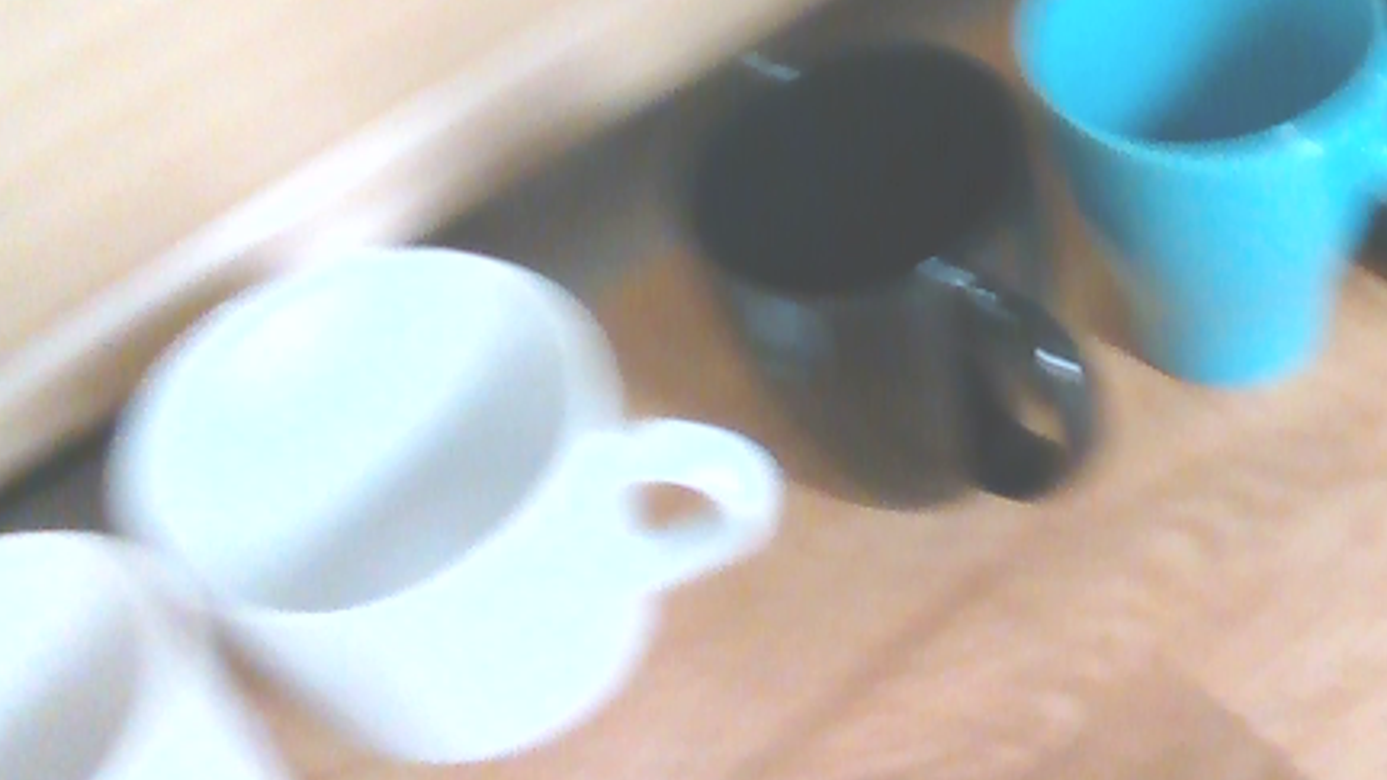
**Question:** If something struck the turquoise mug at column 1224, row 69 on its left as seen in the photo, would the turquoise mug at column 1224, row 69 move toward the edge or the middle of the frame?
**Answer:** the edge

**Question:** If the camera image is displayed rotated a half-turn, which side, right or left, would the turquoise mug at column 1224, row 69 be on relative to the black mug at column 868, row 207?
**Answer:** left

